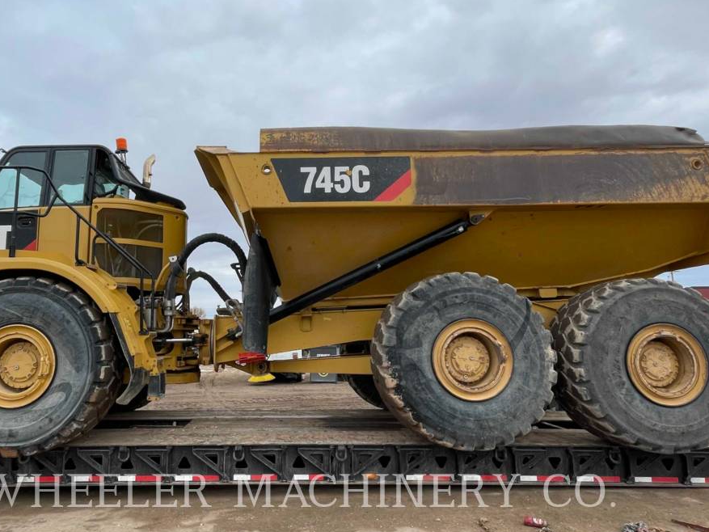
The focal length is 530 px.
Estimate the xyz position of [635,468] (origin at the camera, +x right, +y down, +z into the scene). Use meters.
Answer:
(2.39, 1.76, 5.07)

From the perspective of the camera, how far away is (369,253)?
509 cm

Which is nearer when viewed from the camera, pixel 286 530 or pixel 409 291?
pixel 286 530

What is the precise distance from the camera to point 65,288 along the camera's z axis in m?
4.31

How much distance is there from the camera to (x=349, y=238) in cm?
493

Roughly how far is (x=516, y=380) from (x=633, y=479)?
1.44 meters

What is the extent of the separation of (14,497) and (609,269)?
599 cm

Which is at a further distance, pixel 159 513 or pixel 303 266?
pixel 303 266

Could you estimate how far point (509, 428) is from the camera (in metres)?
4.59

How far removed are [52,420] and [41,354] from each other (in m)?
0.54

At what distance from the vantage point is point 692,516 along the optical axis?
4.58m

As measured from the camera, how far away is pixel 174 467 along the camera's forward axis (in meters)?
4.48

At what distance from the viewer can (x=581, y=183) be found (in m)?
4.95

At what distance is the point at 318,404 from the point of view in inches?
393

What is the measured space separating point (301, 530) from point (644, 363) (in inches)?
127

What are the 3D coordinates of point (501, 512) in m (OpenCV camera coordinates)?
(1.15, 1.98, 4.52)

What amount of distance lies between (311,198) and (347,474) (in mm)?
2388

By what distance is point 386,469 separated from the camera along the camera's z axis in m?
4.75

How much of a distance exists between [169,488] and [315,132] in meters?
3.55

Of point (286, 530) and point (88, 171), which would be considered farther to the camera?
point (88, 171)

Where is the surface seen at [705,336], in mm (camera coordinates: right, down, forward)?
(2914, 599, 5015)
